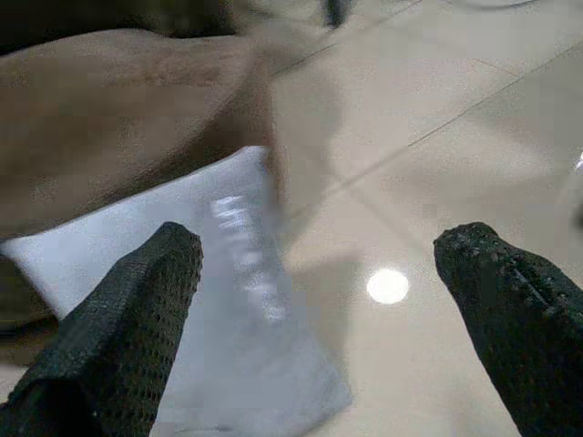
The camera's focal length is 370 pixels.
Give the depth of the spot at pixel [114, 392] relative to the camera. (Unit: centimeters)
5.9
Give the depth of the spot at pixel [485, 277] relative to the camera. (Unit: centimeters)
8.1
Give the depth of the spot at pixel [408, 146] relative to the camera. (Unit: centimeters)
87.8
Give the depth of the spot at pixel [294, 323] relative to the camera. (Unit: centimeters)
45.5
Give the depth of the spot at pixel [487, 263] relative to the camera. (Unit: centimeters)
7.9
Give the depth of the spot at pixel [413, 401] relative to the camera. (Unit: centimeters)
54.6
